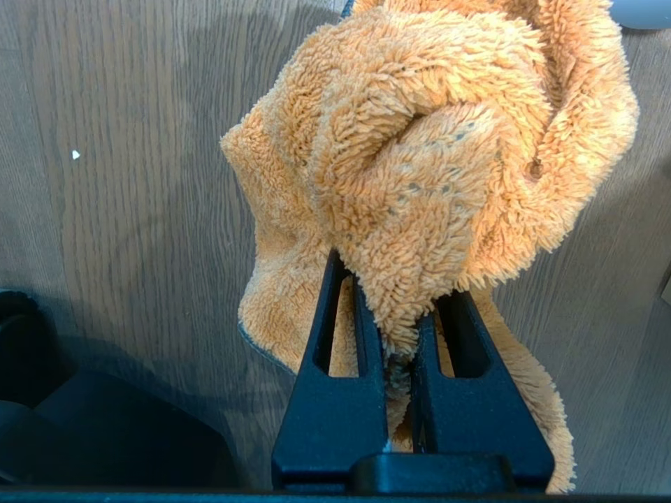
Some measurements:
- depth of pixel <586, 309>
I need it in inches.
- 18.7 inches
- Could you check if pixel <3, 425> is closer to the camera than 20 inches? Write 1 for yes and 0 for no.
- 1
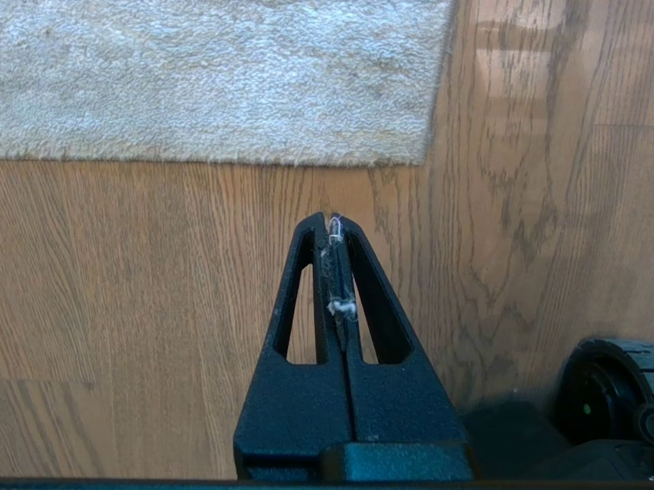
- depth of pixel <609, 246>
I need it in inches.
- 18.8 inches
- Could you check if pixel <446, 261> is closer to the camera than 30 inches? Write 1 for yes and 0 for no.
- 1
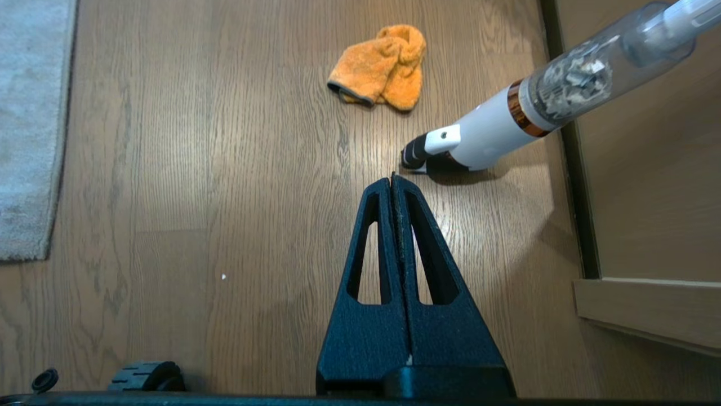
- depth of the cloth at pixel <381, 67>
I need it in inches.
- 25.1 inches
- Could you check if pixel <236, 140> is closer to the camera than 58 inches? Write 1 for yes and 0 for no.
- 1
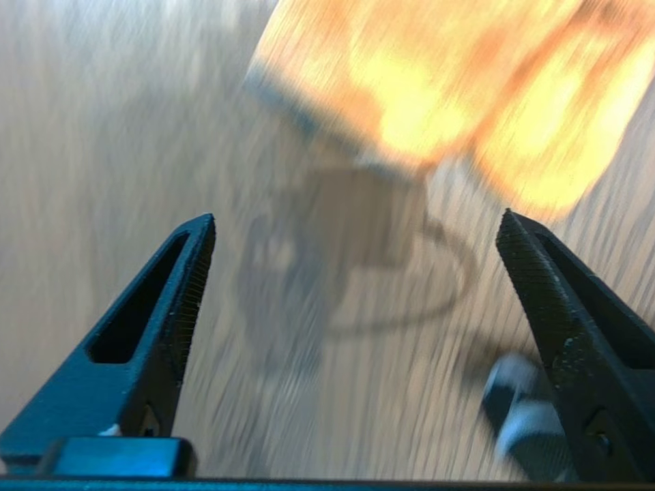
- depth of pixel <202, 50>
I need it in inches.
- 8.4 inches
- Could you check if the cloth at pixel <466, 102> is closer to the camera than 5.3 inches? Write 1 for yes and 0 for no.
- 0
